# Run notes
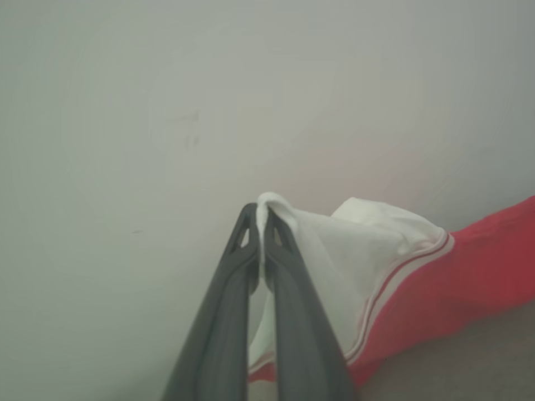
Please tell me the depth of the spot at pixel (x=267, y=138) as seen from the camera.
around 0.366 metres
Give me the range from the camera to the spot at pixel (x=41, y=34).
around 0.275 metres
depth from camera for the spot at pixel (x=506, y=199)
around 0.513 metres
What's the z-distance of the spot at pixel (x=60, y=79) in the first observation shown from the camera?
around 0.293 metres
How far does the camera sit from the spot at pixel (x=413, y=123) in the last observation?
around 0.408 metres
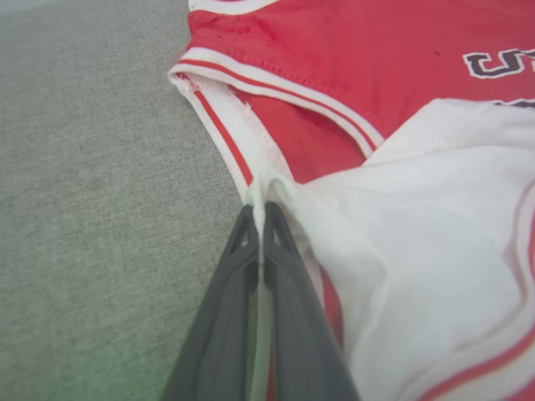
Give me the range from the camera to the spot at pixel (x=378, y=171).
around 0.113 metres
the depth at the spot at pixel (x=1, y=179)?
around 0.114 metres
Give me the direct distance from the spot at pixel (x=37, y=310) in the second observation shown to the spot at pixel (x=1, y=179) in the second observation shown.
around 0.063 metres
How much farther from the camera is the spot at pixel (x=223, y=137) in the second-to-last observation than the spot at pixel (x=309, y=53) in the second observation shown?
0.209 metres
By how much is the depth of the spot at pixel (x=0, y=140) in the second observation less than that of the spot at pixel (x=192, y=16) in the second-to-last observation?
0.177 metres
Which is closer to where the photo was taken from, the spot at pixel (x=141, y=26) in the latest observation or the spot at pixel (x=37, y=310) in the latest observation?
the spot at pixel (x=37, y=310) in the latest observation
